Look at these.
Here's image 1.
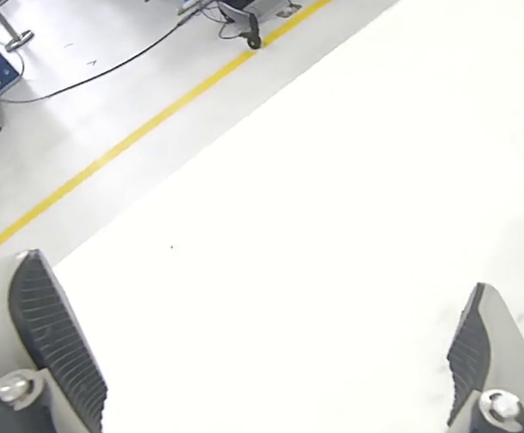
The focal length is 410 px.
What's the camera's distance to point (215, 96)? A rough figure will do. 214 cm
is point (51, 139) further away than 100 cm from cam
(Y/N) Y
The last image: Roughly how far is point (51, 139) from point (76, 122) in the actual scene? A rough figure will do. 18 cm
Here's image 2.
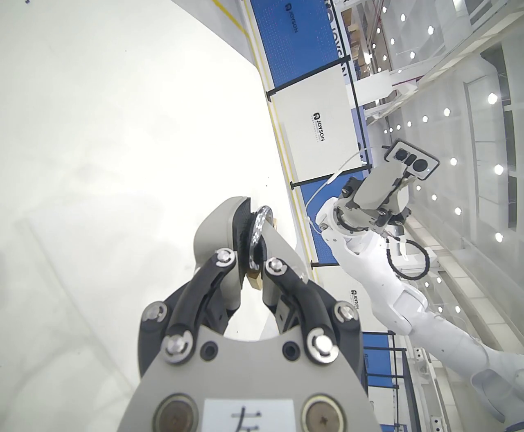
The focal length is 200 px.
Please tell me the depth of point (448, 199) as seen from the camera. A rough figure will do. 468 cm
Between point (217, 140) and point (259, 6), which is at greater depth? point (259, 6)
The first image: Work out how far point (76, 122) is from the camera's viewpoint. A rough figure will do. 256 cm
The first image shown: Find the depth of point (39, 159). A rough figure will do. 240 cm
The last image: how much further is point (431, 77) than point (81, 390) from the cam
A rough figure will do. 395 cm
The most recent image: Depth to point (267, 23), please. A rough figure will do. 262 cm
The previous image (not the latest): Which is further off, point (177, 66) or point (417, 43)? point (177, 66)
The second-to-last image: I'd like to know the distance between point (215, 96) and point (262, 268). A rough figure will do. 191 cm
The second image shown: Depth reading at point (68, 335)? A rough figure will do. 13 cm
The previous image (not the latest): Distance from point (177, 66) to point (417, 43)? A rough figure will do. 227 cm
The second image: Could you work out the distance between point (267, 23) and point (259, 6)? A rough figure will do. 27 cm
